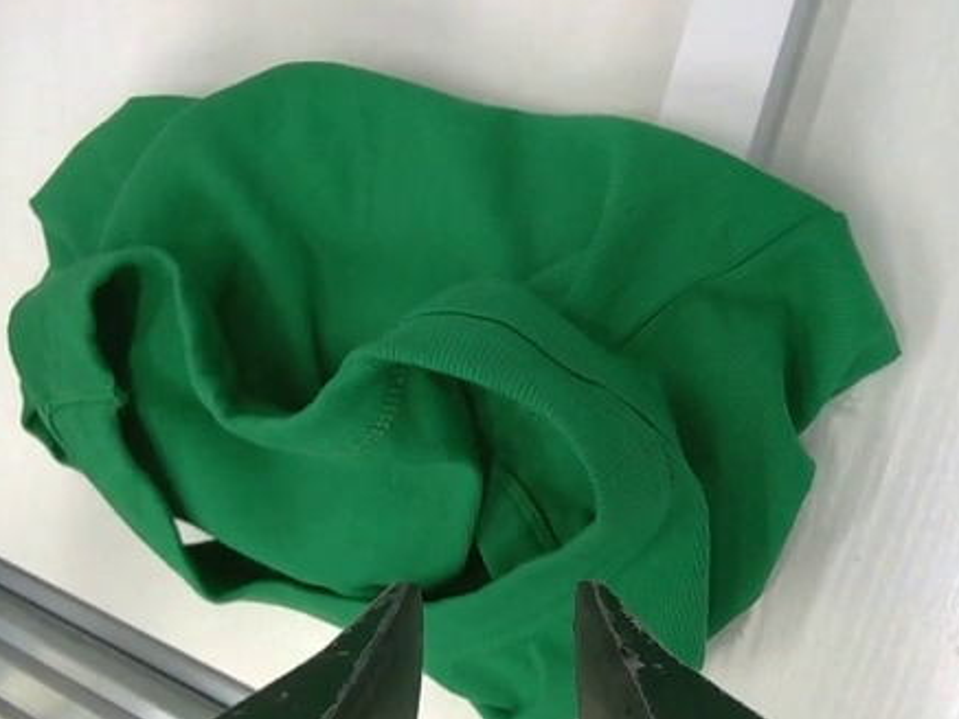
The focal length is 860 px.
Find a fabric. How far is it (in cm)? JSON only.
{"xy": [314, 270], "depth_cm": 28.8}
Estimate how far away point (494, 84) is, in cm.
28.9
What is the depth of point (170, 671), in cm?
37.8
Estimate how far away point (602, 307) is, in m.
0.232
